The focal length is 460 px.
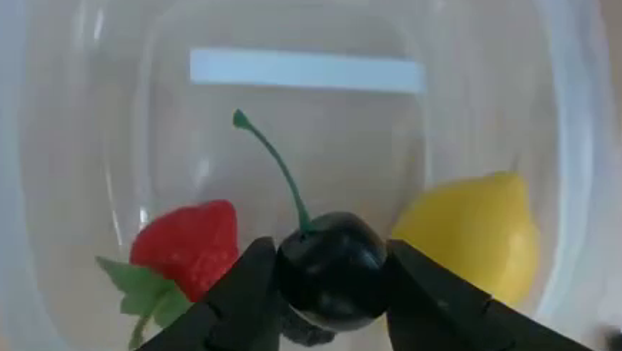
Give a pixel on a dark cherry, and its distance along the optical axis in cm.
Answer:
[329,268], 9.3 cm

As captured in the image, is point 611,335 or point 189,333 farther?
point 611,335

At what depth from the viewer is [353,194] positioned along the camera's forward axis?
0.173 m

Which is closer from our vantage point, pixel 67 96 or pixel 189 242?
pixel 189 242

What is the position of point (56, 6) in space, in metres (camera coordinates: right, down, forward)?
(-0.085, -0.057, 0.153)

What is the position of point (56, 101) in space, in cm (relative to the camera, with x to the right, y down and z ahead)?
(-8.6, -2.5, 15.4)

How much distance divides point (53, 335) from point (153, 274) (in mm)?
60

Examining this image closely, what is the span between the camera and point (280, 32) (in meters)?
0.170

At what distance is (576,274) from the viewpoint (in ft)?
0.631

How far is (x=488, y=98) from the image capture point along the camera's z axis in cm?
18.8

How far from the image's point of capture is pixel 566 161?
195 mm

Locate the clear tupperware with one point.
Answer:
[272,111]

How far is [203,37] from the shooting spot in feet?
0.540

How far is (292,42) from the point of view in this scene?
0.561ft

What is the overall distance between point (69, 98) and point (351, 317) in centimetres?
12.0

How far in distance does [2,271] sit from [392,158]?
0.141 metres

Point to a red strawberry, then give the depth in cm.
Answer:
[186,247], 12.2 cm

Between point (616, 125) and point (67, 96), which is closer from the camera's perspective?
point (67, 96)

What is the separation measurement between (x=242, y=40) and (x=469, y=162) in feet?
0.324

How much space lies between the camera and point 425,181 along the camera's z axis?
0.589ft

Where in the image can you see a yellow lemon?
[472,247]
